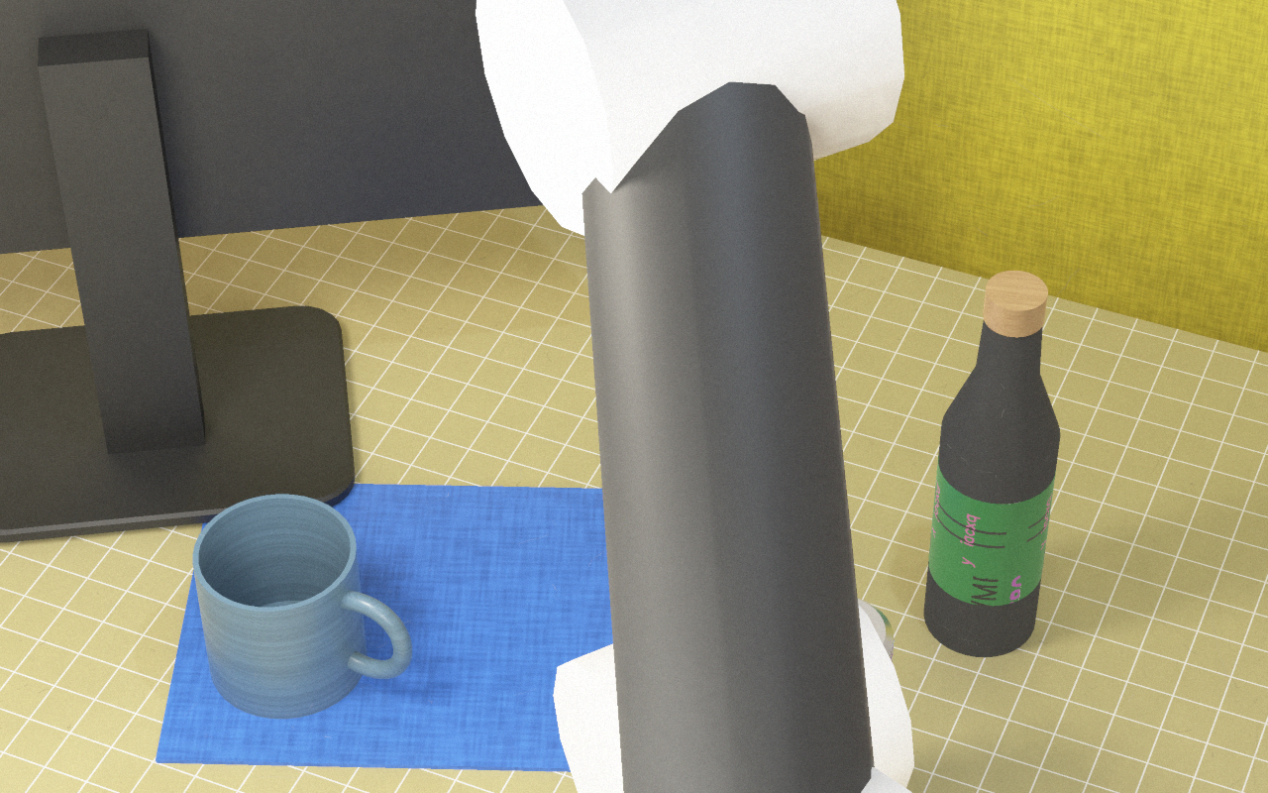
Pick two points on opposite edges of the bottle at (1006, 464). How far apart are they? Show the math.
Real size ≈ 5.9 cm
Edges: (938, 457), (1055, 469)
Apparent size = sqrt((1055 - 938)^2 + (469 - 457)^2) = 118 px
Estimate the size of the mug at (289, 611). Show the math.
Real size ≈ 11.5 cm
Edges: (240, 503), (332, 705)
Apparent size = sqrt((332 - 240)^2 + (705 - 503)^2) = 222 px
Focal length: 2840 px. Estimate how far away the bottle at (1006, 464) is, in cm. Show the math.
Distance = focal length * real size / apparent size = 2840 * 5.9 / 118 = 142.0 cm
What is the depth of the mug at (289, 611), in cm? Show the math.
Distance = focal length * real size / apparent size = 2840 * 11.5 / 222 = 147.1 cm
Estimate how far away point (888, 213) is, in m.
1.855
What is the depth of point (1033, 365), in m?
1.391
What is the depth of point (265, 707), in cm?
147.0
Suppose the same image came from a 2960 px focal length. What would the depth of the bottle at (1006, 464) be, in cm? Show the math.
Distance = focal length * real size / apparent size = 2960 * 5.9 / 118 = 148.0 cm
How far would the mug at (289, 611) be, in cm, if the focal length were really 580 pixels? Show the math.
Distance = focal length * real size / apparent size = 580 * 11.5 / 222 = 30.0 cm
